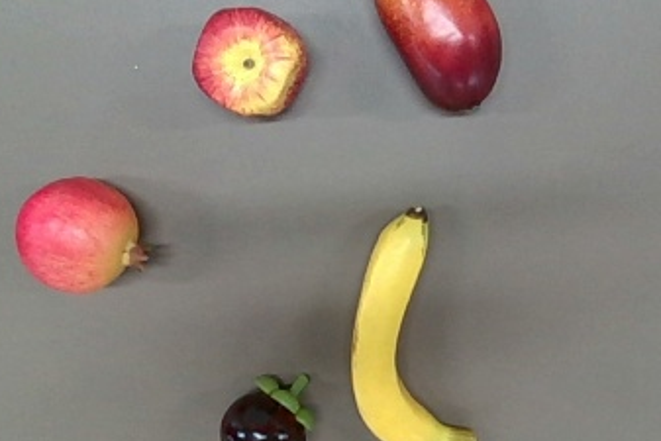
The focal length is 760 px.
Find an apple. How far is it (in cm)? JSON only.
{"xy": [250, 65], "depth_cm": 46.0}
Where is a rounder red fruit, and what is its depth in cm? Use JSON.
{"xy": [75, 226], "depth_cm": 48.0}
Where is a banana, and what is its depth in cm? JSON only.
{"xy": [401, 422], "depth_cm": 53.9}
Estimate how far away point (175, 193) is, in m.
0.54
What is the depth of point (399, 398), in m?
0.54
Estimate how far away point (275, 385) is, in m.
0.56
